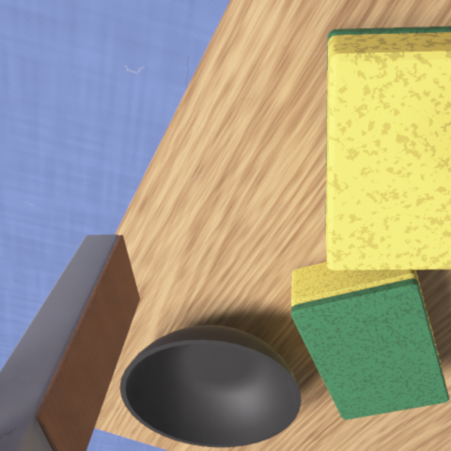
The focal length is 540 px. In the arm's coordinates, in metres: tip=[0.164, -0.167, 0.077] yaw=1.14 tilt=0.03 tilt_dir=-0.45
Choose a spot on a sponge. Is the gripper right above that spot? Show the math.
Sponge: at (412, 143)
Where the gripper would land: (307, 37)
Error right in the picture: about 0.039 m
Error up in the picture: about -0.030 m
Picture right, in the arm's axes = (cos(yaw), sin(yaw)) = (cos(1.14), sin(1.14)) = (0.418, 0.909)
Picture up, in the arm's axes = (-sin(yaw), cos(yaw)) = (-0.909, 0.418)
Move = error right * picture right + error up * picture up = 0.039 * (0.418, 0.909) + (-0.030) * (-0.909, 0.418) = (0.044, 0.023) m
New position = tip + move = (0.164, -0.167) + (0.044, 0.023) = (0.208, -0.144) m
Distance to move = sqrt(0.044^2 + 0.023^2) = 0.050 m
Lined up (within 0.02 m)? 0.050 >= 0.02, so no
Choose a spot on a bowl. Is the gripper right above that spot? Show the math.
Bowl: at (211, 388)
Where the gripper would land: (307, 37)
Error right in the picture: about -0.062 m
Error up in the picture: about -0.213 m
Picture right, in the arm's axes = (cos(yaw), sin(yaw)) = (cos(1.14), sin(1.14)) = (0.418, 0.909)
Picture up, in the arm's axes = (-sin(yaw), cos(yaw)) = (-0.909, 0.418)
Move = error right * picture right + error up * picture up = -0.062 * (0.418, 0.909) + (-0.213) * (-0.909, 0.418) = (0.168, -0.145) m
New position = tip + move = (0.164, -0.167) + (0.168, -0.145) = (0.332, -0.312) m
Distance to move = sqrt(0.168^2 + (-0.145)^2) = 0.222 m
Lined up (within 0.02 m)? 0.222 >= 0.02, so no
